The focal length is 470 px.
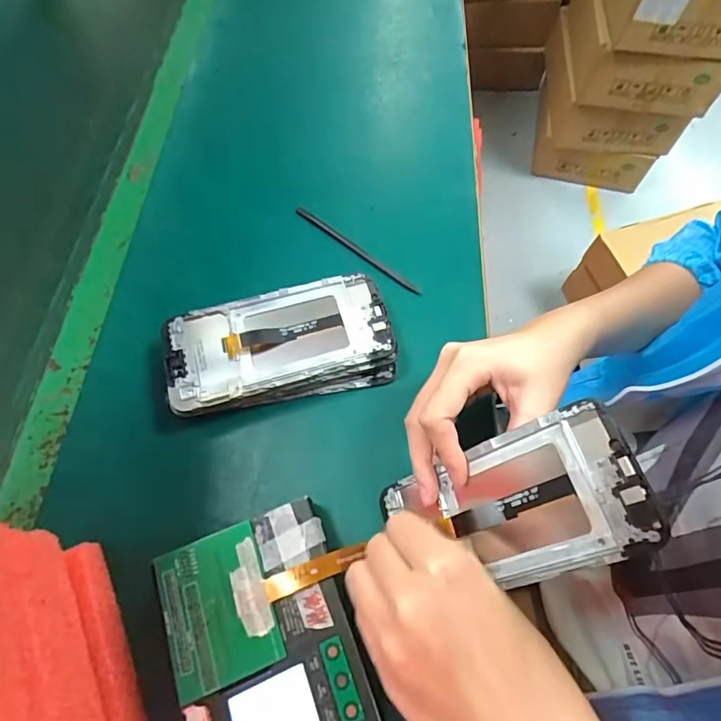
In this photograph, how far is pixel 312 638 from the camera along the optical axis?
271 millimetres

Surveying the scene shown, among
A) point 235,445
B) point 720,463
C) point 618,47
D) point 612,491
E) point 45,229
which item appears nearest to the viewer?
point 612,491

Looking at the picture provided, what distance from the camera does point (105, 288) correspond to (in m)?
0.40

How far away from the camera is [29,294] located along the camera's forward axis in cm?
87.1

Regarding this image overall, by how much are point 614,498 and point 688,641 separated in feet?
0.43

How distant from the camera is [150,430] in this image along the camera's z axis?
1.153 ft

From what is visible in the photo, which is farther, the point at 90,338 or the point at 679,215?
the point at 679,215

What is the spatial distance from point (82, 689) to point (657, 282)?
0.44m

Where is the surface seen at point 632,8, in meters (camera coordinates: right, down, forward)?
(0.564, -0.730, 0.921)

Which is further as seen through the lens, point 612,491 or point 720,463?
point 720,463

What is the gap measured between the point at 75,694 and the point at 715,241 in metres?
0.50

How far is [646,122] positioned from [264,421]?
4.313ft

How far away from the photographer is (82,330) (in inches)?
15.30

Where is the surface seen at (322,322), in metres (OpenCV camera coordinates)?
(-0.028, -0.030, 0.353)

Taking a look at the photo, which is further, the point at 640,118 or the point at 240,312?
the point at 640,118

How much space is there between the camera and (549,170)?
4.503 feet

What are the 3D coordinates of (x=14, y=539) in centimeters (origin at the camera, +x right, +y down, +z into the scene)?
(-17.9, 9.1, 25.9)

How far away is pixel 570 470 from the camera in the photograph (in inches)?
9.65

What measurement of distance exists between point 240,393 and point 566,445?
0.682ft

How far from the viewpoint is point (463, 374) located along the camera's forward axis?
0.28m

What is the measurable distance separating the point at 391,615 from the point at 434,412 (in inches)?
4.08

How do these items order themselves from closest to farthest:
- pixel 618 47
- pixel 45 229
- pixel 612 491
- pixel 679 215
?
pixel 612 491
pixel 45 229
pixel 618 47
pixel 679 215

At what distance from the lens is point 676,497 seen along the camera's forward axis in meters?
0.29
